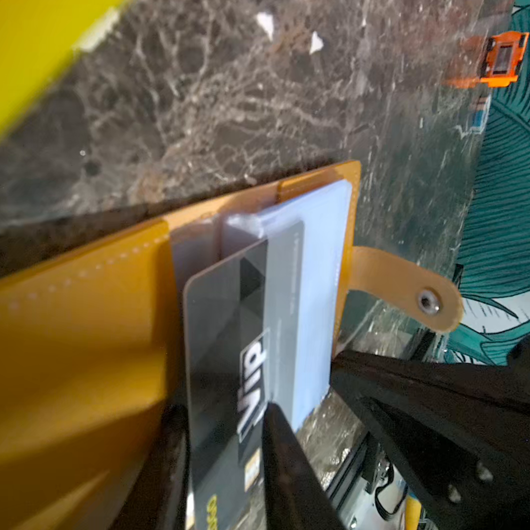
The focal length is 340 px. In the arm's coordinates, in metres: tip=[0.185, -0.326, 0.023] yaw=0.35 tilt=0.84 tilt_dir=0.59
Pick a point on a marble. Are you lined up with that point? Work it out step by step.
Marble: pixel (277, 62)
Where the gripper would land if it went straight down: (219, 424)
Offset right in the picture ≈ 0.036 m
Offset up in the picture ≈ 0.091 m
Picture right, in the arm's axes = (cos(yaw), sin(yaw)) = (cos(0.35), sin(0.35)) = (0.939, 0.343)
Picture up, in the arm's axes = (-sin(yaw), cos(yaw)) = (-0.343, 0.939)
Move = offset right × picture right + offset up × picture up = 0.036 × (0.939, 0.343) + 0.091 × (-0.343, 0.939) = (0.003, 0.098) m
Target = tip + move = (0.185, -0.326) + (0.003, 0.098) = (0.188, -0.228) m
Distance to move = √(0.003² + 0.098²) = 0.098 m
Lined up (within 0.02 m)? 0.098 ≥ 0.02, so no
